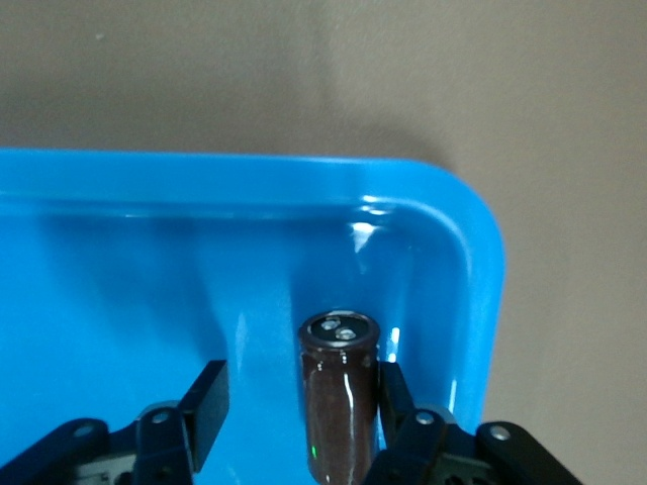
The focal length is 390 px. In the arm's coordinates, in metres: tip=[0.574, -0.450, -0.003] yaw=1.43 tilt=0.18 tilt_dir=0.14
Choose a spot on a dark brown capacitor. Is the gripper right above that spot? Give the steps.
Dark brown capacitor: at (338, 400)
Where the gripper would land: (302, 394)
Offset right in the image ~ 0.013 m
Offset up in the image ~ 0.015 m
Image right, in the arm's axes = (cos(yaw), sin(yaw)) = (cos(1.43), sin(1.43)) = (0.140, 0.990)
Image up, in the arm's axes = (-sin(yaw), cos(yaw)) = (-0.990, 0.140)
Move = offset right * image right + offset up * image up = 0.013 * (0.140, 0.990) + 0.015 * (-0.990, 0.140) = (-0.013, 0.015) m
Goal = tip + move = (0.574, -0.450) + (-0.013, 0.015) = (0.561, -0.435) m
Distance to move = sqrt((-0.013)**2 + 0.015**2) = 0.01985 m
Lined up (within 0.02 m)? 0.01985 < 0.02, so yes
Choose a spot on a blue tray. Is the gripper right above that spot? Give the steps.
Blue tray: at (153, 253)
Where the gripper would land: (302, 394)
Offset right in the image ~ -0.054 m
Offset up in the image ~ 0.063 m
Image right, in the arm's axes = (cos(yaw), sin(yaw)) = (cos(1.43), sin(1.43)) = (0.140, 0.990)
Image up, in the arm's axes = (-sin(yaw), cos(yaw)) = (-0.990, 0.140)
Move = offset right * image right + offset up * image up = -0.054 * (0.140, 0.990) + 0.063 * (-0.990, 0.140) = (-0.070, -0.045) m
Goal = tip + move = (0.574, -0.450) + (-0.070, -0.045) = (0.504, -0.495) m
Distance to move = sqrt((-0.070)**2 + (-0.045)**2) = 0.083 m
Lined up (within 0.02 m)? 0.083 >= 0.02, so no
